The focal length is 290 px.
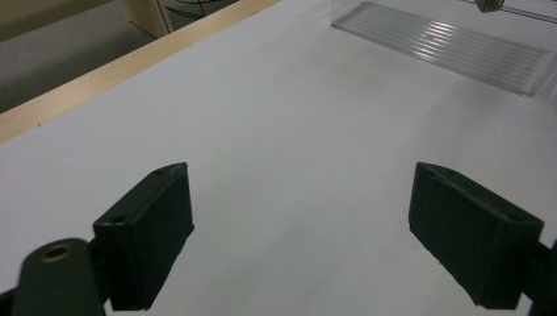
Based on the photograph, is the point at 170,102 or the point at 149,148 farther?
the point at 170,102

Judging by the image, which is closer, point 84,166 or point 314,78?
point 84,166

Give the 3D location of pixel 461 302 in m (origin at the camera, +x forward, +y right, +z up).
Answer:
(0.180, 0.117, -0.091)

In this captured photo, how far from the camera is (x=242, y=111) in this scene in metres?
0.303

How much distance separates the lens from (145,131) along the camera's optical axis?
0.966 feet

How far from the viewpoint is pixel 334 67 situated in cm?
34.0

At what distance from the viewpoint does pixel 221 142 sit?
0.910 ft

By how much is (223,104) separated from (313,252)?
18.5 cm

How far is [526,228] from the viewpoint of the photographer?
0.063m

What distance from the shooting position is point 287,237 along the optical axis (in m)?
0.213

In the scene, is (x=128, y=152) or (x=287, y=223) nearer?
(x=287, y=223)

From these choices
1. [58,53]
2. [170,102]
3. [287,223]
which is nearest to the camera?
[287,223]

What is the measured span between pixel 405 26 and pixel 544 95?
17.6 cm

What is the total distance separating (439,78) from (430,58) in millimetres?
34

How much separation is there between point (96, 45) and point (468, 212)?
2184 mm

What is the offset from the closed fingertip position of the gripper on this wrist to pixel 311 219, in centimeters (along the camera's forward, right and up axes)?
(10.8, 1.7, -4.0)

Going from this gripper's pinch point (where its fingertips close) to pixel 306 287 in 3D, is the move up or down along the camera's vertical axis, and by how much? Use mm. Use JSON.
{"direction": "down", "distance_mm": 79}

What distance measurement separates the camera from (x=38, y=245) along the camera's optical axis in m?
0.221

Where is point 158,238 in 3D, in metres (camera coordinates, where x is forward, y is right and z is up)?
(0.076, -0.032, -0.021)

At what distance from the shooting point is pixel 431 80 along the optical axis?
1.033 feet

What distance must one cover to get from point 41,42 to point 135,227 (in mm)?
2424

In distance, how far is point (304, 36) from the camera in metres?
0.389

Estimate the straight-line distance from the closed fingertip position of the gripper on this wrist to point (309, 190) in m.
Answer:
0.127

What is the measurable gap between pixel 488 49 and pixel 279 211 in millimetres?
322

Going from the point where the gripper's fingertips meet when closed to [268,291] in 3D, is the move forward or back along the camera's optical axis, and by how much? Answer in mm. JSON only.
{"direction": "forward", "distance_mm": 77}

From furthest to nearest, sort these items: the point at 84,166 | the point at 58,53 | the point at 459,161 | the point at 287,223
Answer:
1. the point at 58,53
2. the point at 84,166
3. the point at 459,161
4. the point at 287,223

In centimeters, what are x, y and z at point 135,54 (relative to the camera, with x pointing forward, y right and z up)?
(42.7, -21.4, 15.6)
